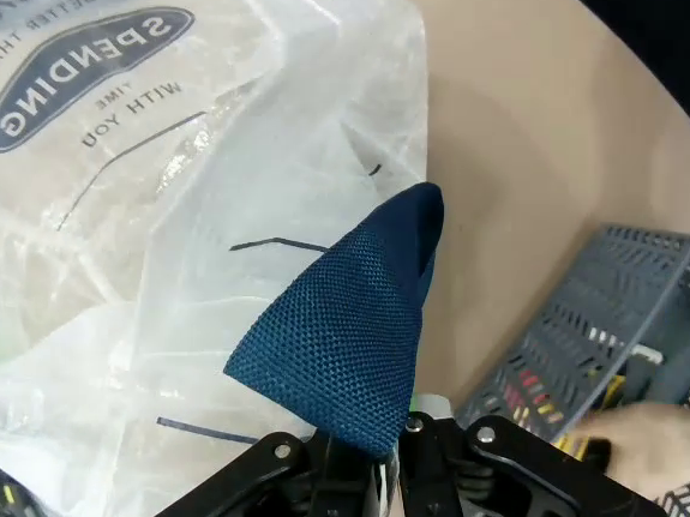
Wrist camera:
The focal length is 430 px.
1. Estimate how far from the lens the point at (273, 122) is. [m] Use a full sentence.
From where the picture was taken, the point at (273, 122) is about 0.246m away.
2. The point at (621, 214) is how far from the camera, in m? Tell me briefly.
The point at (621, 214) sits 0.297m from the camera.
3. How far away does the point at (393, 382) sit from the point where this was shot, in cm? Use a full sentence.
The distance between the lens and the point at (393, 382) is 9.6cm.
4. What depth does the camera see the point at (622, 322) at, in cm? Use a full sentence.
The point at (622, 322) has a depth from the camera of 20.4cm.
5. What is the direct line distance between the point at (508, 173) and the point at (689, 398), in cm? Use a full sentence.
In the real scene, the point at (508, 173) and the point at (689, 398) are separated by 30.5cm, point to point.
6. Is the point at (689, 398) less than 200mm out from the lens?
no
